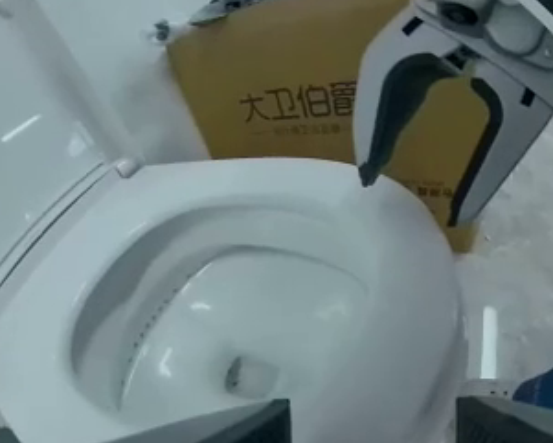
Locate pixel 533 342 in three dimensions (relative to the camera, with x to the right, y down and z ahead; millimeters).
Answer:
(549, 259, 390)

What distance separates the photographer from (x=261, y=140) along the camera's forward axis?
31.15 inches

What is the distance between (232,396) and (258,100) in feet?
2.144

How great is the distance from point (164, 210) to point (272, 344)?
27.1 centimetres

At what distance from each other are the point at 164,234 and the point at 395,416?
36.0 centimetres

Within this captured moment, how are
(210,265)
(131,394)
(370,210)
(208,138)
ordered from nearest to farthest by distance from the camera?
(370,210) → (131,394) → (210,265) → (208,138)

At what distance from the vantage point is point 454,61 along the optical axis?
126mm

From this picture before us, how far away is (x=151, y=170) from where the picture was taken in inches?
18.08

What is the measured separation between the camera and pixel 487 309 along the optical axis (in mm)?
495

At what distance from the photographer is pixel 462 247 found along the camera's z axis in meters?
0.628

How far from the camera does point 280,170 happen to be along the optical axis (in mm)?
294

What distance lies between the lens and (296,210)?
0.278 m

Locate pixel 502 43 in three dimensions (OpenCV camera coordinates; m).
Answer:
(0.098, -0.094, 0.096)

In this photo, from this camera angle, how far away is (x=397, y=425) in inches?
3.66

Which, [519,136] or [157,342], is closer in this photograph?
[519,136]

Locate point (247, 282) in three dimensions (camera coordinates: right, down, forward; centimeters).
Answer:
(-4.8, 9.3, 43.9)

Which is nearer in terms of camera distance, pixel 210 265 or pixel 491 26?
pixel 491 26

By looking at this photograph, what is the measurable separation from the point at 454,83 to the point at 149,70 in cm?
77.0

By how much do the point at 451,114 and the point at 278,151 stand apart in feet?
1.490

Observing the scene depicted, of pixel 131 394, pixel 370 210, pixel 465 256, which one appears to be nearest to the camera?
pixel 370 210

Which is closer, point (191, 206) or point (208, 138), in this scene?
point (191, 206)

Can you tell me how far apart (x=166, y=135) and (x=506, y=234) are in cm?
104.6

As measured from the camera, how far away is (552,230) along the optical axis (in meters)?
0.562
